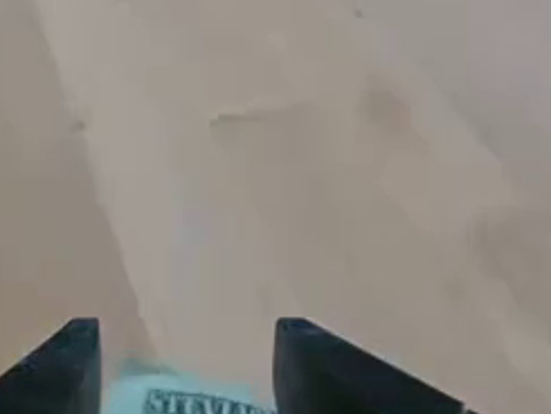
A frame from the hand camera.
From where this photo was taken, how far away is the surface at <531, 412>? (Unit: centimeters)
about 20.9 centimeters
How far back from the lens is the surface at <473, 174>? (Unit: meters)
about 0.269 meters
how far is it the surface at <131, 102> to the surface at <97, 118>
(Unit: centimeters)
about 1.5 centimeters
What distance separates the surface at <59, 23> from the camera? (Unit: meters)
about 0.283 meters
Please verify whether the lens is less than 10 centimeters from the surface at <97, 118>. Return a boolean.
false
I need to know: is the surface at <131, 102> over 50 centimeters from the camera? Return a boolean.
false
